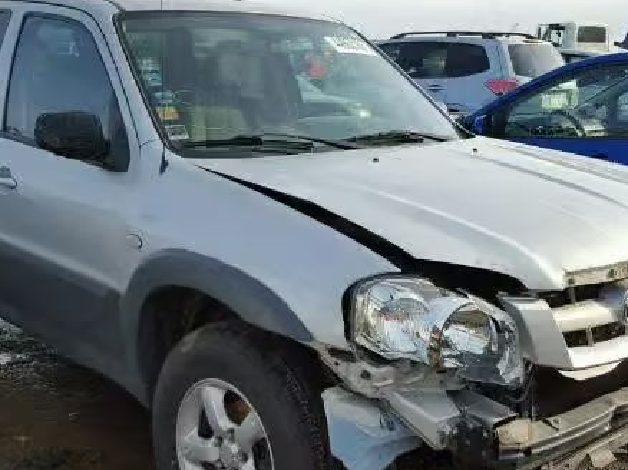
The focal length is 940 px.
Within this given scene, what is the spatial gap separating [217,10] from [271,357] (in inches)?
71.1

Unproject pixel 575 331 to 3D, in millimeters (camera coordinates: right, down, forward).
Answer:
(784, 290, 2848)

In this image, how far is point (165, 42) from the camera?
3.74 m

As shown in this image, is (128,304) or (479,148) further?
(479,148)

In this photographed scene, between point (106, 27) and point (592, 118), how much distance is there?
3.47 m

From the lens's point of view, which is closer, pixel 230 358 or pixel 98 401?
pixel 230 358

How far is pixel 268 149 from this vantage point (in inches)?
137

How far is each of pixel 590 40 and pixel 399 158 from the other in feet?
63.5

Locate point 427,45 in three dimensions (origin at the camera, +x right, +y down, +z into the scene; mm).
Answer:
(1501, -2504, 12494)

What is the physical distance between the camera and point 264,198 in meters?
2.99

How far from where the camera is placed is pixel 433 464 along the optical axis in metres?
2.71

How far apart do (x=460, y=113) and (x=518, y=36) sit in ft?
6.49

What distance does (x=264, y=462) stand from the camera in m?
3.00

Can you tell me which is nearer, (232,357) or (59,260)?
(232,357)

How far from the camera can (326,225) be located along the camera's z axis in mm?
2840

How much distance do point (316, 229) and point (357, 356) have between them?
0.41 metres

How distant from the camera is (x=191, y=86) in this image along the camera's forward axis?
3644 mm

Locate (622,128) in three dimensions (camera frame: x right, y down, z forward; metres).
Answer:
(1.89, -0.65, 5.84)

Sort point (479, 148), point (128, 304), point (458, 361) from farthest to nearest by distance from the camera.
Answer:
point (479, 148)
point (128, 304)
point (458, 361)

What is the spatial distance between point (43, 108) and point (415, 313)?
2.08m

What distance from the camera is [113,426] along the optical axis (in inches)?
168

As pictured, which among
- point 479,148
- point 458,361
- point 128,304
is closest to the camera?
point 458,361

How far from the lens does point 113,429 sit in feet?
13.9
